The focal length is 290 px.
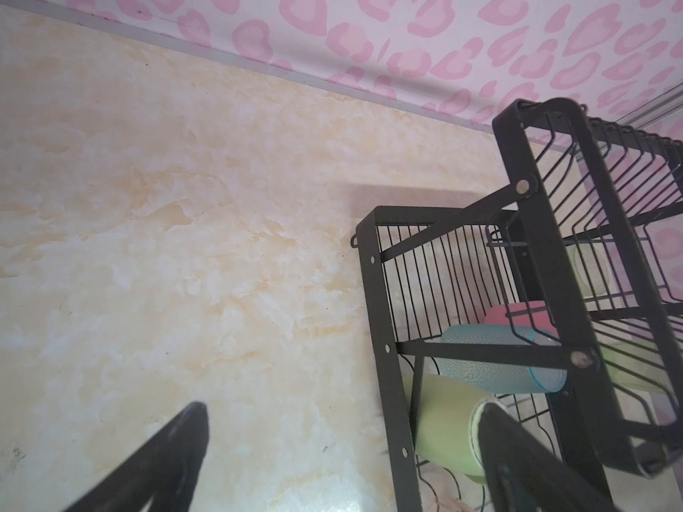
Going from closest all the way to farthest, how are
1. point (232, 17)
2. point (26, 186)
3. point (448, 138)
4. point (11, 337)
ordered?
1. point (11, 337)
2. point (26, 186)
3. point (232, 17)
4. point (448, 138)

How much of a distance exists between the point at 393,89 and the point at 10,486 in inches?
25.50

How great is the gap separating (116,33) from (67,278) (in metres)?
0.297

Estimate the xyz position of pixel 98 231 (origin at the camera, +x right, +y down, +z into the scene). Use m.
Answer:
(-0.250, -0.024, 0.292)

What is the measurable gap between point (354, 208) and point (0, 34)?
0.434 meters

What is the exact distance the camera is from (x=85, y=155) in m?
0.306

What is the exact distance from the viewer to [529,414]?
41.4cm

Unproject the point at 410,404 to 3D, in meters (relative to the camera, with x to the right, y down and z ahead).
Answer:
(0.070, 0.141, 0.290)

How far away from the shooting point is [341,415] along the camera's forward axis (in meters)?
0.335

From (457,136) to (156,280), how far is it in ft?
1.777

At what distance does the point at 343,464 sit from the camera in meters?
0.322

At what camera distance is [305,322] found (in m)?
0.348

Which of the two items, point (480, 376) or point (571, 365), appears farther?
point (480, 376)

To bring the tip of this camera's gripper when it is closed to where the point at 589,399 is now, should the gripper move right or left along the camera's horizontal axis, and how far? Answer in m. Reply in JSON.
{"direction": "right", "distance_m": 0.131}

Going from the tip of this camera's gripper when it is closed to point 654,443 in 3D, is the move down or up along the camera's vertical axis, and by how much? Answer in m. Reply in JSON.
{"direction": "down", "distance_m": 0.036}

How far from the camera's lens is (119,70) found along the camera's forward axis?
1.126 ft

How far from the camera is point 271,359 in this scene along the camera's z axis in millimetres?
323

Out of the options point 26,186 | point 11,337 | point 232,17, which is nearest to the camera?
point 11,337

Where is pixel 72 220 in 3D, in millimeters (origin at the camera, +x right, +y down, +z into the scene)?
(-271, -33, 286)

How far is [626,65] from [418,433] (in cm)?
68.8

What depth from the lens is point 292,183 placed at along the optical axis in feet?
1.283

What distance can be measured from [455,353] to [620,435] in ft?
0.333

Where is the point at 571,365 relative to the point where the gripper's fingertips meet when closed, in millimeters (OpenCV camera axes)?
(126, 4, 62)

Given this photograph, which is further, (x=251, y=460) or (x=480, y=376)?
(x=480, y=376)

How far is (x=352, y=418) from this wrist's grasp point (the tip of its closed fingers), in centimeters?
27.7

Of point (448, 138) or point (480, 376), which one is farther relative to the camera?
point (448, 138)

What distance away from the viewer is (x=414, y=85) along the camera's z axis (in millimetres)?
517
